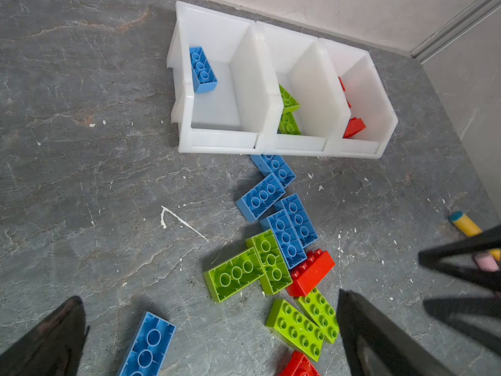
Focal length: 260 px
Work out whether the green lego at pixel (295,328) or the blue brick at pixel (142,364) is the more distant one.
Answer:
green lego
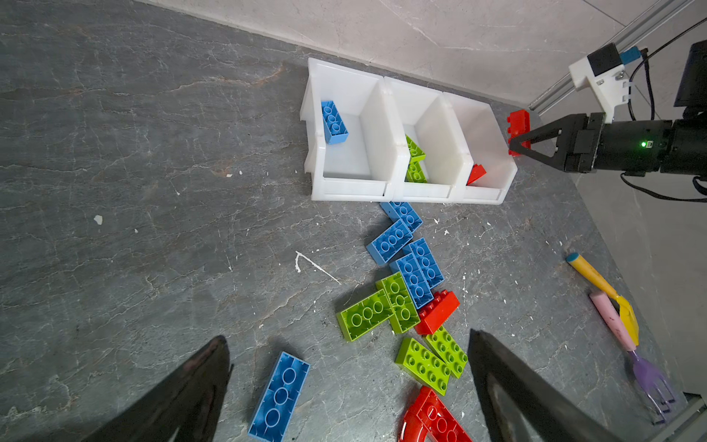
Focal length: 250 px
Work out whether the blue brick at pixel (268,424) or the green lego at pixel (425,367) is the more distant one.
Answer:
green lego
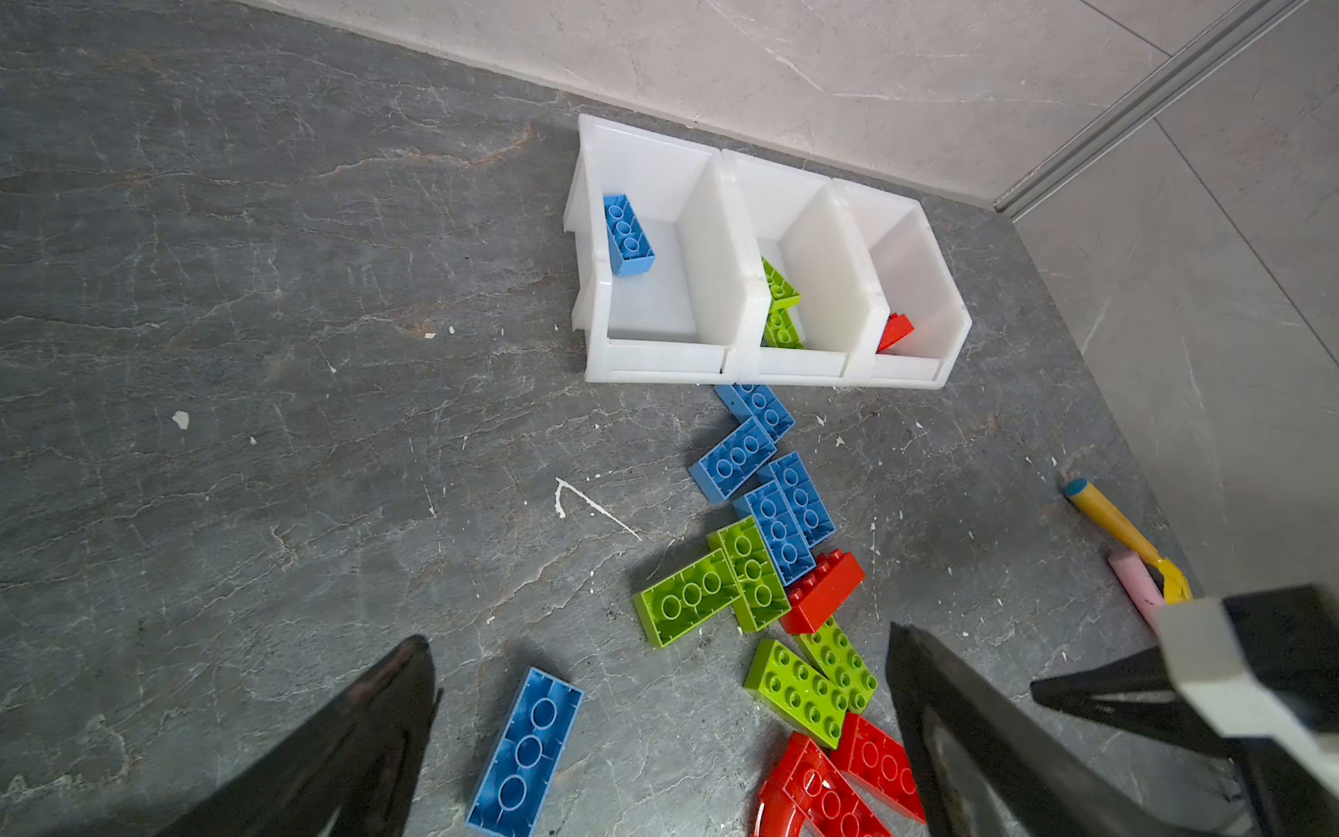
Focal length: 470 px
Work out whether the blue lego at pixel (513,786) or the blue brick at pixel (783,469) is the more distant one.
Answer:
blue brick
